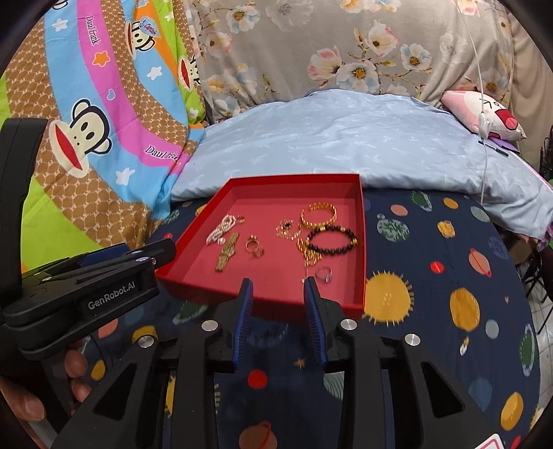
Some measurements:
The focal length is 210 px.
State how much farther from the camera the point at <414, 232> is than the point at <308, 290>. Use a full sentence.
=> Compared with the point at <308, 290>, the point at <414, 232> is farther from the lens by 16.3 cm.
State how much farther from the camera the point at <240, 232> is than the point at <227, 332>. Use a full sentence.
=> Compared with the point at <227, 332>, the point at <240, 232> is farther from the lens by 26.5 cm.
State how much farther from the camera the point at <314, 394> is than the point at <103, 322>. Use a full sentence.
=> Compared with the point at <103, 322>, the point at <314, 394> is farther from the lens by 8.8 cm.
please estimate depth for the point at <353, 152>
Use a full sentence.
=> The image puts the point at <353, 152> at a depth of 42.5 cm.
